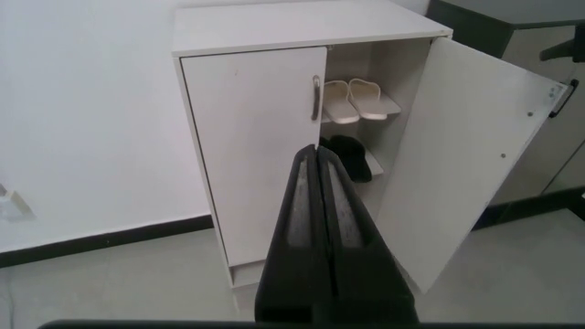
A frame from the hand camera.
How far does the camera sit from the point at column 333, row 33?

~19.7 inches

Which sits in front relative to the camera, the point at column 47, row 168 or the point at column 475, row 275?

the point at column 47, row 168

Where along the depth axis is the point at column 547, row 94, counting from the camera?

~18.5 inches

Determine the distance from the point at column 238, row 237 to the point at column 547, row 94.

~26.2 inches

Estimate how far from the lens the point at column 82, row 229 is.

~37.4 inches

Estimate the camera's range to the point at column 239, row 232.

~28.9 inches

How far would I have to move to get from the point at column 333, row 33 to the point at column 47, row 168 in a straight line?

~31.6 inches

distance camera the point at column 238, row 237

~29.2 inches

